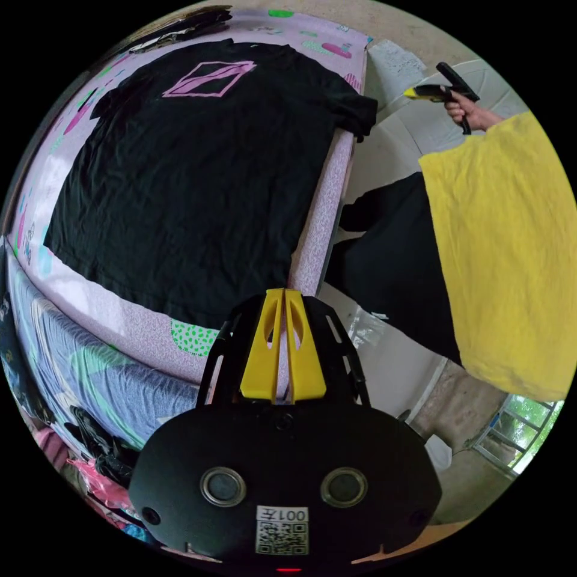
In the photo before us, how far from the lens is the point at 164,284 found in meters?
0.218

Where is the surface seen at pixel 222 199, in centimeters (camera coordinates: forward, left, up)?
(21.3, 10.3, 13.7)

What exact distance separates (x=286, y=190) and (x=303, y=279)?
0.144 m

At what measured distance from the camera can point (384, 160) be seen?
0.826m

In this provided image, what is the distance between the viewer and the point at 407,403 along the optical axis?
6.475ft

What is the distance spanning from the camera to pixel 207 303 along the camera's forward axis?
239 mm

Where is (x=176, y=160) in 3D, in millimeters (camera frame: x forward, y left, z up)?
(181, 187, 215)

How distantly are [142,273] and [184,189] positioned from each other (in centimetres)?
14.9

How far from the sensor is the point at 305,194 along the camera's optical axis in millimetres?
237

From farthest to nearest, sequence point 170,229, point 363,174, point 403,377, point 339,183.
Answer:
1. point 403,377
2. point 363,174
3. point 339,183
4. point 170,229

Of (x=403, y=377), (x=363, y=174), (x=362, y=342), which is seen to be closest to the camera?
(x=363, y=174)

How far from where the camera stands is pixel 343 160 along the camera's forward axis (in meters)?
0.244

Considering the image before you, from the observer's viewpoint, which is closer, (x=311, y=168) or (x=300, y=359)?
(x=300, y=359)

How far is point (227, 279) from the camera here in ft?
0.782

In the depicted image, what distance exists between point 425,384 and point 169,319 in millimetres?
3318

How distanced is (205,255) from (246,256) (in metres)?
0.061

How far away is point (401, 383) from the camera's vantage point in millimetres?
1718

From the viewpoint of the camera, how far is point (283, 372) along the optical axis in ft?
0.926

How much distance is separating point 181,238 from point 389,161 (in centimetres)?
132.9

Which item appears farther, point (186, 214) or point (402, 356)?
point (402, 356)

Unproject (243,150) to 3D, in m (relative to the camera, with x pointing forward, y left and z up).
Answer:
(0.202, 0.076, 0.224)

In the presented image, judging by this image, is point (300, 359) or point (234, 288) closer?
point (300, 359)

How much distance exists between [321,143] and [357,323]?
125.6 centimetres
